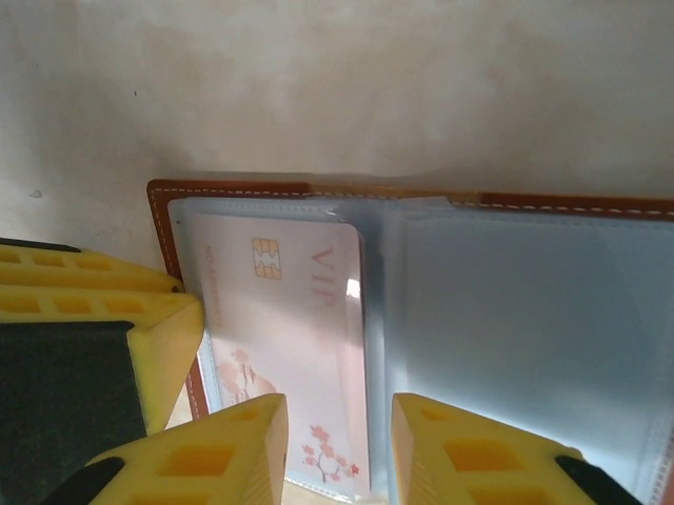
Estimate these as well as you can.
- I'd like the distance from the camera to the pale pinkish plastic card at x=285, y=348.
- 4.8 inches.
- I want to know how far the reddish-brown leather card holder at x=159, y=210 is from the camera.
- 5.3 inches.
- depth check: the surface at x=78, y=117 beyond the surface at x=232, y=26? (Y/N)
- Y.
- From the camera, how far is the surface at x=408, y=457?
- 2.9 inches.
